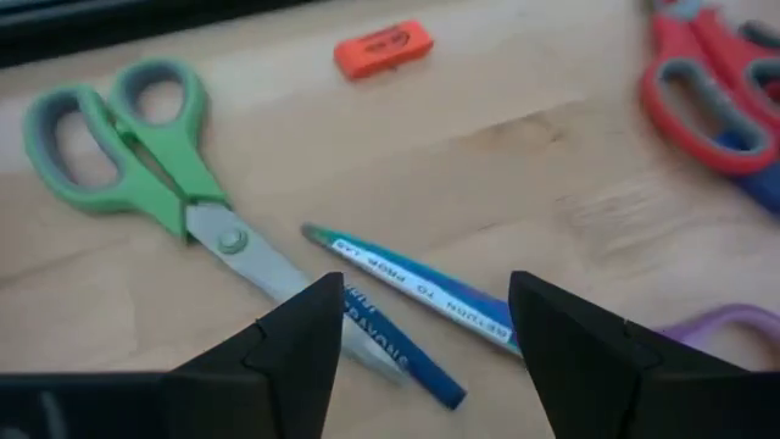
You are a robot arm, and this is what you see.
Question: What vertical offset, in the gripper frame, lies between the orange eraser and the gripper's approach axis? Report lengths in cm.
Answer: 7.1 cm up

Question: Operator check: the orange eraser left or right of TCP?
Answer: Left

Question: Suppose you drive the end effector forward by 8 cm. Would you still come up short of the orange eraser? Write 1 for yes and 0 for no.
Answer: 1

